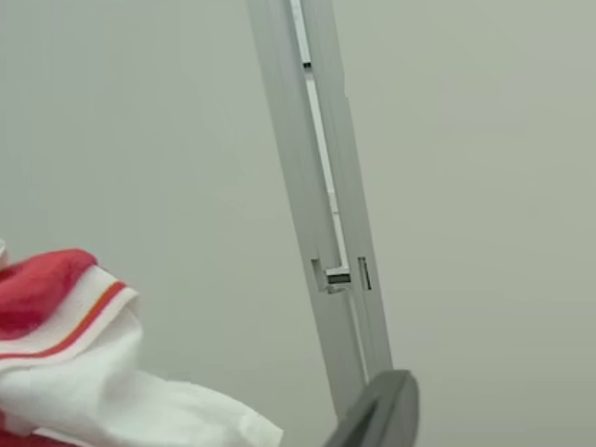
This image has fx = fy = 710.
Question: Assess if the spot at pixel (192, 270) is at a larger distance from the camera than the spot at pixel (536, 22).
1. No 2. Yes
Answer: 2

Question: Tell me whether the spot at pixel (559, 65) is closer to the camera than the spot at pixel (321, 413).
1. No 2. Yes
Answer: 2

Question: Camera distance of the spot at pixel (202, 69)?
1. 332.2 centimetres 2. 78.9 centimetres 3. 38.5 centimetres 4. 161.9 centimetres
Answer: 2

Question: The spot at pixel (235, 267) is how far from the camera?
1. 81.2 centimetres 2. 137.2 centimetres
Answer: 1

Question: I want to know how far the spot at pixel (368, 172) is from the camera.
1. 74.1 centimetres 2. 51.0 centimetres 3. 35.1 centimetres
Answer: 1

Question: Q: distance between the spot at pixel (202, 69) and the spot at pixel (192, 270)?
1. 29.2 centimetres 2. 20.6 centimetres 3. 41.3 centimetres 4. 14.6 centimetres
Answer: 2

